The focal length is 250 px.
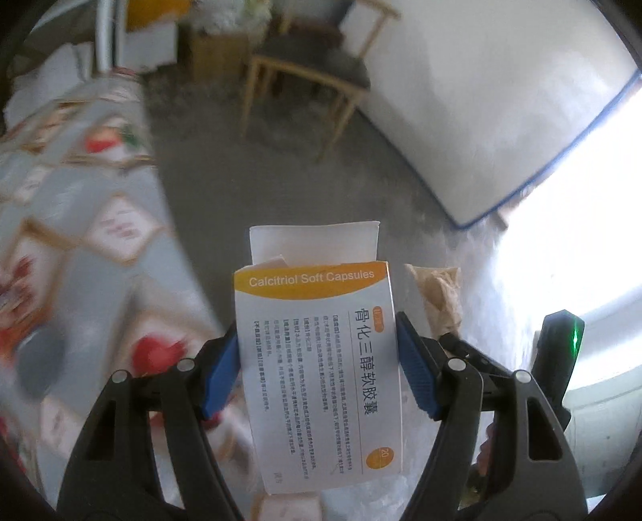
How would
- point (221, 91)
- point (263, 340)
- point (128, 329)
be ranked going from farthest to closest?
point (221, 91) > point (128, 329) > point (263, 340)

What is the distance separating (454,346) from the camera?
0.696 ft

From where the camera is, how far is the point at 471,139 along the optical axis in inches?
35.52

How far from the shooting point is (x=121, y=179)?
7.39 inches

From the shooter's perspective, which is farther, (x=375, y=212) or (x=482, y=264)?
(x=482, y=264)

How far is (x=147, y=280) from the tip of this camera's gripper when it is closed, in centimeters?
14.8

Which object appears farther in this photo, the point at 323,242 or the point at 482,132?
the point at 482,132

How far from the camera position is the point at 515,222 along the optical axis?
1591 mm

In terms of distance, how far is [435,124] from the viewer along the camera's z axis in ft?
3.294

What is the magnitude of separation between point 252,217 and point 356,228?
0.712 metres

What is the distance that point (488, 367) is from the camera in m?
0.155

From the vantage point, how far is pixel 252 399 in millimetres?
85

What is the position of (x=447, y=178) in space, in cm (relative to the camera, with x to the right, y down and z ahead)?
(63.0, -38.8, 109.1)

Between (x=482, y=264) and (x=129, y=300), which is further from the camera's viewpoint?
(x=482, y=264)

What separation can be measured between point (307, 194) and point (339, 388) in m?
0.848

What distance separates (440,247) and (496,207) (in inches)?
14.18

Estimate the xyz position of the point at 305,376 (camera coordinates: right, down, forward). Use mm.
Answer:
(-7, 49, 90)

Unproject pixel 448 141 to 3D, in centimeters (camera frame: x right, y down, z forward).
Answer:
(61.2, -55.1, 99.6)

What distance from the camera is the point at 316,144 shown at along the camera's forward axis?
3.409 ft

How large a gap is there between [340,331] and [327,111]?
1.383 meters

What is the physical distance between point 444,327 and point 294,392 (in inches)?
7.95

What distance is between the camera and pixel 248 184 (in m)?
0.819

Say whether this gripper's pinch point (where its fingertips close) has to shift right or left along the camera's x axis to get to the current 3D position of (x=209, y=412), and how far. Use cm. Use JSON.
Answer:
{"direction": "left", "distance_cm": 3.4}

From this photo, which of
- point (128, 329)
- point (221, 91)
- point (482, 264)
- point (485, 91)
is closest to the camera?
point (128, 329)

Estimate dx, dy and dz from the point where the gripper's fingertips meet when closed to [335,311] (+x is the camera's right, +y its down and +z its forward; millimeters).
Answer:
(5, -12, -32)

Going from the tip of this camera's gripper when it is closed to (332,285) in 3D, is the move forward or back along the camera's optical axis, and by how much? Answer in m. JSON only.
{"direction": "back", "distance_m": 0.029}

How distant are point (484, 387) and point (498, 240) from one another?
5.560 feet
